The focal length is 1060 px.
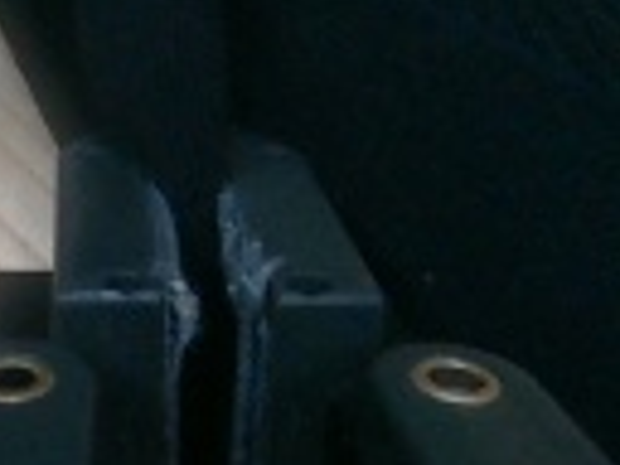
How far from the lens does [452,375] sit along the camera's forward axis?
0.252 feet

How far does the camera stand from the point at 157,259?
7.9 centimetres

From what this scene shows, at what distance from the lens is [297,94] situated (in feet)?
0.378

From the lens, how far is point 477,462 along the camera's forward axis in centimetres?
6.7

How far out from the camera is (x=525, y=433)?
0.230 ft

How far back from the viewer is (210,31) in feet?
0.327

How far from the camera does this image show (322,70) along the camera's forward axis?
11.5 cm

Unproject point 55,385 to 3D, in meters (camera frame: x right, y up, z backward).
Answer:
(-0.017, -0.010, -0.069)

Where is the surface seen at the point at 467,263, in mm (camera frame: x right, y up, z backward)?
(14, -3, -104)

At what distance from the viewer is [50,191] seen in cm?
12.3

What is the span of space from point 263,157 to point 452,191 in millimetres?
19

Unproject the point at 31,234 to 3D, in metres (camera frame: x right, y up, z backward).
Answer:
(-0.033, 0.000, -0.121)

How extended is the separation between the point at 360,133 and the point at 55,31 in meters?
0.035

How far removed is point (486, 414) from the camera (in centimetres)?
7.2

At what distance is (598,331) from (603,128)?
28mm

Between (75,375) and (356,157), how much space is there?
4.9cm

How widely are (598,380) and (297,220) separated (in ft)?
0.110

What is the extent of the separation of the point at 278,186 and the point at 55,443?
3.7 cm
